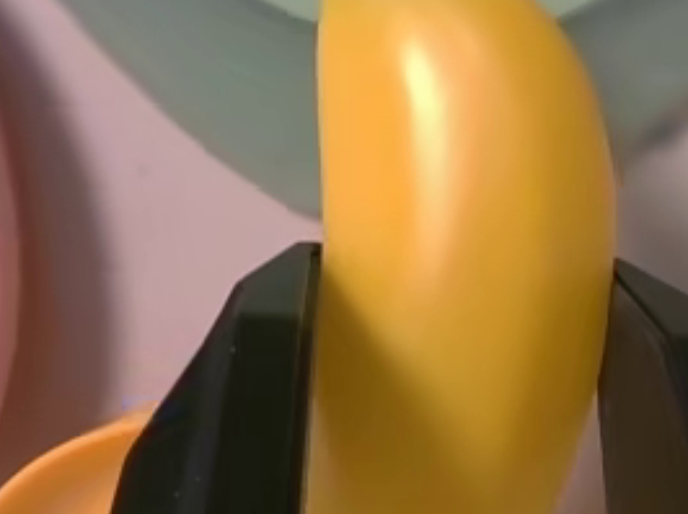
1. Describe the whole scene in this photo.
A smooth, glossy yellow-orange object sits between two black gripper fingers in a close-up view. Behind it are a pale pinkish surface and a large grey-green curved item, with part of an orange rounded rim at the lower left and a pink edge at the far left.
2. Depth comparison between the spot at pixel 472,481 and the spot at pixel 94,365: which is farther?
The spot at pixel 94,365
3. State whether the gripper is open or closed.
Closed around an object
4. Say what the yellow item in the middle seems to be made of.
Smooth plastic, it seems
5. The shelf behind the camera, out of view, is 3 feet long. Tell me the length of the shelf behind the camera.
The shelf behind the camera is 3 feet long.
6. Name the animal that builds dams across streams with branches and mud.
The beaver
